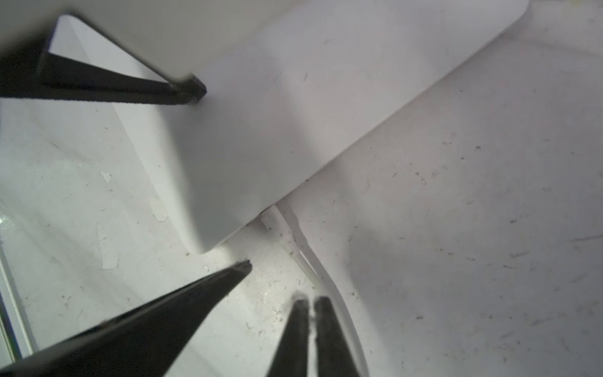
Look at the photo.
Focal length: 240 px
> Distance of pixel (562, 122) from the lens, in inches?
4.5 inches
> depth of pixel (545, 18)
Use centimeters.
11.5 centimeters
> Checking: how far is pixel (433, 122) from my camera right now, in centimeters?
12.6 centimeters
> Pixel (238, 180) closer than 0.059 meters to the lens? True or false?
false
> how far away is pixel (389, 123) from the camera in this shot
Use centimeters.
13.0 centimeters
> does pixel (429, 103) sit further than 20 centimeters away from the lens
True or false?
false
